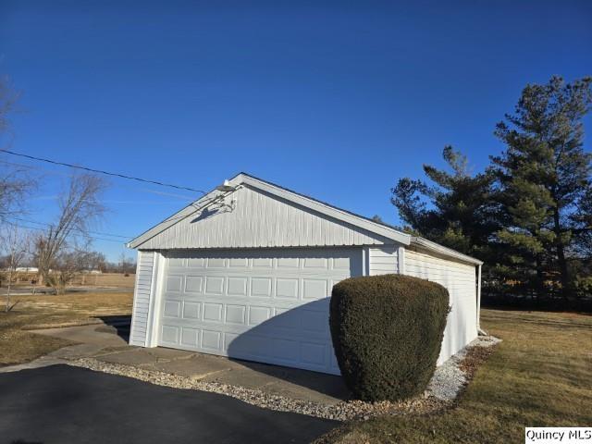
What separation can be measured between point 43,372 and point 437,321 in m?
6.43

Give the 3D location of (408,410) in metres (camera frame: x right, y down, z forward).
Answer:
(1.44, 2.41, 5.02)

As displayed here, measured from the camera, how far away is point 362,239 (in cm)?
702

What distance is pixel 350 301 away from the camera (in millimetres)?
5223

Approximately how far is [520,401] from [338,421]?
272cm

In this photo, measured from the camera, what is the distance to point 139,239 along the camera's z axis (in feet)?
34.0

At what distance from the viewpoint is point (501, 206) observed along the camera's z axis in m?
26.5

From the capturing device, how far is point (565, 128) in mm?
24719

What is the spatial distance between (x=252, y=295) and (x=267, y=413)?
3516mm

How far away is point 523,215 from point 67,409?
24985mm

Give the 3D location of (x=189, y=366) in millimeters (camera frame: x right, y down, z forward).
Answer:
(-2047, 2773, 7492)

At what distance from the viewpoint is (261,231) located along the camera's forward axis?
8320 millimetres

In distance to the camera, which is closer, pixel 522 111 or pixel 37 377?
pixel 37 377

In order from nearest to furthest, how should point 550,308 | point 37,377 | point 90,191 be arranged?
point 37,377
point 550,308
point 90,191

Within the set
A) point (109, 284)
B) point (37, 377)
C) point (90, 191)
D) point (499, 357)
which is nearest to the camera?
point (37, 377)

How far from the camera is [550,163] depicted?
25.0 meters

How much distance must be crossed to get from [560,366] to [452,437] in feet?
18.1

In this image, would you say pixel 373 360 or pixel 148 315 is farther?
pixel 148 315

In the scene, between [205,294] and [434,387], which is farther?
[205,294]

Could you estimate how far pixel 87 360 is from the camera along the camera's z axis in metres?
7.68

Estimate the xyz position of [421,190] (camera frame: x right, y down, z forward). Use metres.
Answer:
(9.28, -2.36, 28.97)

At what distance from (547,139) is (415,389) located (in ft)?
85.7

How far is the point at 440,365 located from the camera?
790cm
